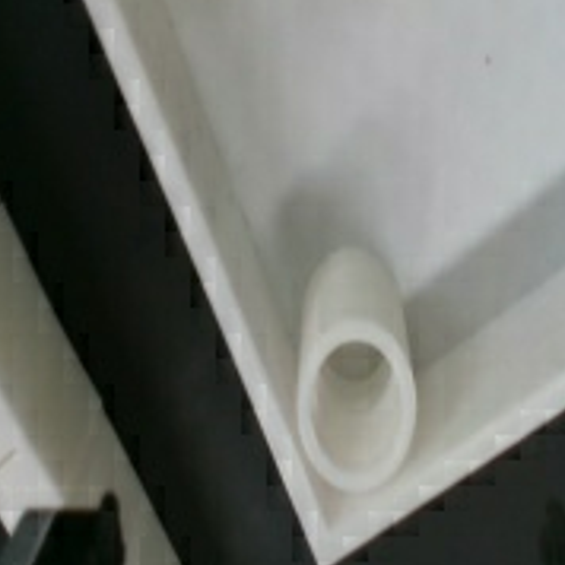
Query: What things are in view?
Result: A white tray-like part with a hollow cylinder in its corner, part of another pale object, a dark surface and a dark piece at the bottom left.
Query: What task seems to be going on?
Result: The task isn't clear from this photo, but it may involve handling or assembling the white parts.
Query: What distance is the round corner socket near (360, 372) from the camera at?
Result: 0.160 meters
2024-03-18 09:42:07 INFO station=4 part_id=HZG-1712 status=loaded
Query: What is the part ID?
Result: HZG-1712
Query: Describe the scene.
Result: A white, shallow tray-like part with raised edges lies on a dark surface, with a hollow white cylinder standing in its corner. Part of another pale object is visible at the left, and a dark piece, possibly part of the gripper, shows at the bottom left.
